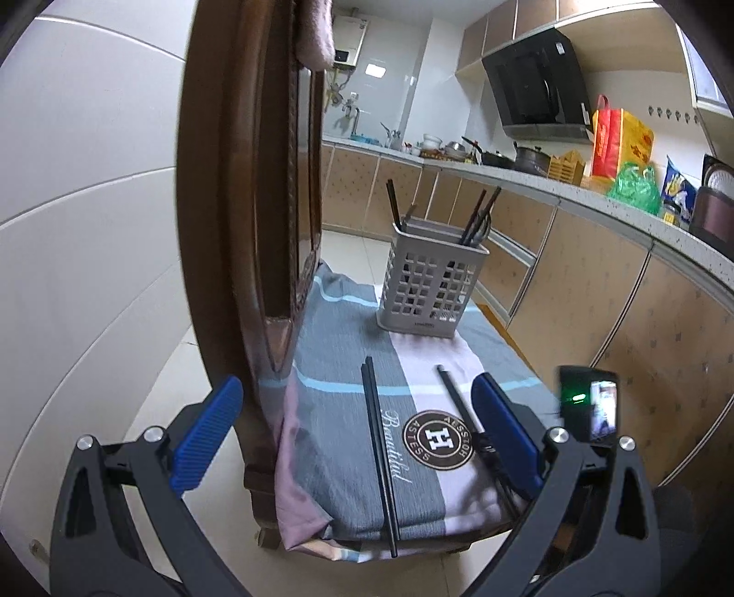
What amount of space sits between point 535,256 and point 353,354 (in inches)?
31.96

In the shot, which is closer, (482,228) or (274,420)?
(274,420)

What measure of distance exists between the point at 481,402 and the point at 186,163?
0.500ft

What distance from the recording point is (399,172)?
7.157ft

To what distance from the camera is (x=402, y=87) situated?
2.19m

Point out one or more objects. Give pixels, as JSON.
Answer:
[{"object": "kitchen counter", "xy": [597, 202]}]

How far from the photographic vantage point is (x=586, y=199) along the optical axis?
0.58 meters

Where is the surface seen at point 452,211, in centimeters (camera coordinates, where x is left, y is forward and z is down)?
(-58.0, 155.3, -50.0)

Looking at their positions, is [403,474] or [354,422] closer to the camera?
[403,474]

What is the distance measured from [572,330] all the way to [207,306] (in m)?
0.87

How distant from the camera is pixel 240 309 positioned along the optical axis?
0.392 feet

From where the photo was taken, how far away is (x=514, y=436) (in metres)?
0.07

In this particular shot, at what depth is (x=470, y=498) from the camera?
0.20m

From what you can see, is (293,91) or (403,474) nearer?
(293,91)

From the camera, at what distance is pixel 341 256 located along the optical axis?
1.92 m

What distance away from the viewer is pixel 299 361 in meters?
0.33

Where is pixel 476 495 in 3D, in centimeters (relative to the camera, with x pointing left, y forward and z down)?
(-11.9, 20.4, 19.4)

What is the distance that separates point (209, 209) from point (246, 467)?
0.21m
